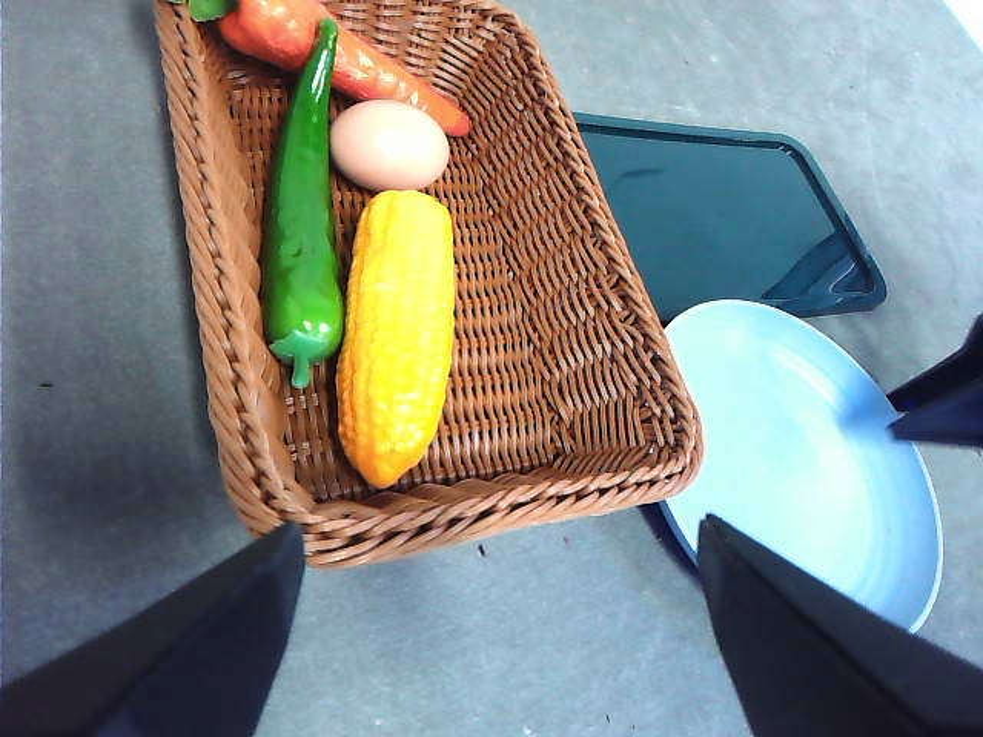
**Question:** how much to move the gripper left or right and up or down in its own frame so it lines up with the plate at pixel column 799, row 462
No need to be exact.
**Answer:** 17 cm to the right / 13 cm down

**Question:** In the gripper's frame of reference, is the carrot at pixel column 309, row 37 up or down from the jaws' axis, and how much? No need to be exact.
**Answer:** 10 cm up

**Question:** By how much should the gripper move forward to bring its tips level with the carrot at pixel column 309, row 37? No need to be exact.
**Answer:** 26 cm

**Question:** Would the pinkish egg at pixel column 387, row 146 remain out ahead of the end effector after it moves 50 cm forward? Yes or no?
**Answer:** no

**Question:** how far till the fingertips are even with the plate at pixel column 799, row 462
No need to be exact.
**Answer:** 26 cm

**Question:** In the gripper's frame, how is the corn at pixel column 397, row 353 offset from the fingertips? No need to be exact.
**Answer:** 4 cm to the left / 2 cm down / 16 cm forward

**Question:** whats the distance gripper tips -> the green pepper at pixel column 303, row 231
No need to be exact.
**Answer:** 22 cm

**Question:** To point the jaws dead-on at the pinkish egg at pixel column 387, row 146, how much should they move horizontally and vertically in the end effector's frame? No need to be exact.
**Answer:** 6 cm to the left / 5 cm up

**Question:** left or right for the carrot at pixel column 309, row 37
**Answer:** left

